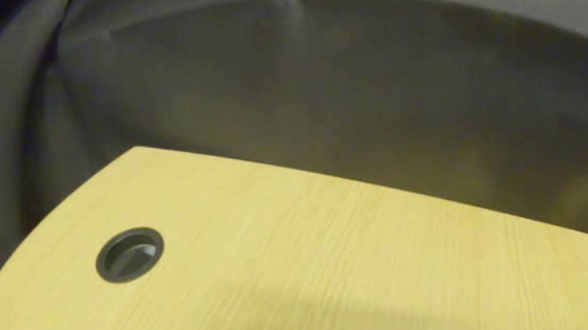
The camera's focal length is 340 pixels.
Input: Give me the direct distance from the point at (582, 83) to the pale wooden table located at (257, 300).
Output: about 0.299 m
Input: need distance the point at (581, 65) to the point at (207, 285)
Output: about 0.331 m
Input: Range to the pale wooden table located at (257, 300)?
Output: about 0.201 m
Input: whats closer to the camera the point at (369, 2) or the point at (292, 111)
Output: the point at (369, 2)
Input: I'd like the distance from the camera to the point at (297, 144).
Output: about 0.333 m
